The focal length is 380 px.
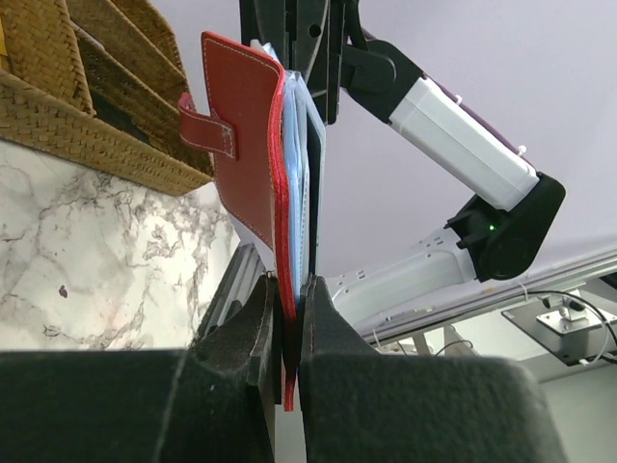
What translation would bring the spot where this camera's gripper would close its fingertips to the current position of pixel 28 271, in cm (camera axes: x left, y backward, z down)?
(19.0, -11.1, 0.6)

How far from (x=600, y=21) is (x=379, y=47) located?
21.04 inches

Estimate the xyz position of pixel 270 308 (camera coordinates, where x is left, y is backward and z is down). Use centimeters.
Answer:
(1.1, -10.4, 2.0)

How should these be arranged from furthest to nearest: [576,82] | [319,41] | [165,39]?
1. [576,82]
2. [165,39]
3. [319,41]

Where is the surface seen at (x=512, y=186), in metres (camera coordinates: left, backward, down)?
(-0.213, -0.398, -0.052)

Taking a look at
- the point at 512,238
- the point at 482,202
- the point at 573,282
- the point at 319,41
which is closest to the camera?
the point at 319,41

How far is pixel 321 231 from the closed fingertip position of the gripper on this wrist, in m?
0.629

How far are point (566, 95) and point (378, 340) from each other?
1.951 ft

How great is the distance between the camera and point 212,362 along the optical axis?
0.066m

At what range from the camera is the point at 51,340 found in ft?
0.851

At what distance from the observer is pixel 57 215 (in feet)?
0.993

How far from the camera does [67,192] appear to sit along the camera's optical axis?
32.3 cm

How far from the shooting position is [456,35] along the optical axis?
0.631 m

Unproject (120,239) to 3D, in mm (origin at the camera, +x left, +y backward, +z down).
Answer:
(190, -373, 3)

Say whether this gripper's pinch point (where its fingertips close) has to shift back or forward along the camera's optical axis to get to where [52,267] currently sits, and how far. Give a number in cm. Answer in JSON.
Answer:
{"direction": "forward", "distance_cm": 13.2}

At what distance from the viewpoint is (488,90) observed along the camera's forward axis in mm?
660

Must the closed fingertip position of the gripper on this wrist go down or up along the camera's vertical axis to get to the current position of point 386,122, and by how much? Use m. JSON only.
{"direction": "up", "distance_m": 0.129}

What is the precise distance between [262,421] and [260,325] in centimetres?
2.9

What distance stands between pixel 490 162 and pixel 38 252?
1.341 feet

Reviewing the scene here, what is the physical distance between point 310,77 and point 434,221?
1.845 feet

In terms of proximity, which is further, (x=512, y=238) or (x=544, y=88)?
(x=544, y=88)

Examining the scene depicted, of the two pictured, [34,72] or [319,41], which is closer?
[319,41]

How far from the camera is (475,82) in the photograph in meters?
0.656

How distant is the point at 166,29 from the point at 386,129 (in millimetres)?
397

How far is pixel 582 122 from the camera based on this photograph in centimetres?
67.2

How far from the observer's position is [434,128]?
36.8cm

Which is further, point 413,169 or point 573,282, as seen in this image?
point 573,282
